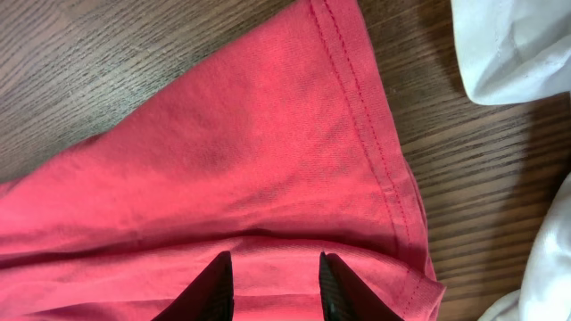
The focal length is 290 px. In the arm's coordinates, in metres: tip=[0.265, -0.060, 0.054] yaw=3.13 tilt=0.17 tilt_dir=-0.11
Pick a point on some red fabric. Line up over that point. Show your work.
Red fabric: at (251, 168)
Where the gripper would land: (302, 181)
Error right in the image ≈ -0.027 m
Error up in the image ≈ 0.006 m
Image right, in the arm's axes = (cos(yaw), sin(yaw)) = (cos(3.13), sin(3.13)) = (-1.000, 0.012)
Image up, in the arm's axes = (-sin(yaw), cos(yaw)) = (-0.012, -1.000)
Move = error right · image right + error up · image up = -0.027 · (-1.000, 0.012) + 0.006 · (-0.012, -1.000) = (0.027, -0.006) m
New position = tip + move = (0.265, -0.060) + (0.027, -0.006) = (0.292, -0.066) m
Length of the move = √(0.027² + (-0.006)²) = 0.028 m
Already lined up (within 0.02 m)? 0.028 ≥ 0.02, so no
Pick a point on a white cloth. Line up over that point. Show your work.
White cloth: at (512, 32)
Where the gripper would land: (302, 181)
Error right in the image ≈ 0.078 m
Error up in the image ≈ 0.071 m
Image right, in the arm's axes = (cos(yaw), sin(yaw)) = (cos(3.13), sin(3.13)) = (-1.000, 0.012)
Image up, in the arm's axes = (-sin(yaw), cos(yaw)) = (-0.012, -1.000)
Move = error right · image right + error up · image up = 0.078 · (-1.000, 0.012) + 0.071 · (-0.012, -1.000) = (-0.079, -0.070) m
New position = tip + move = (0.265, -0.060) + (-0.079, -0.070) = (0.186, -0.130) m
Length of the move = √((-0.079)² + (-0.070)²) = 0.106 m
Already lined up (within 0.02 m)? 0.106 ≥ 0.02, so no
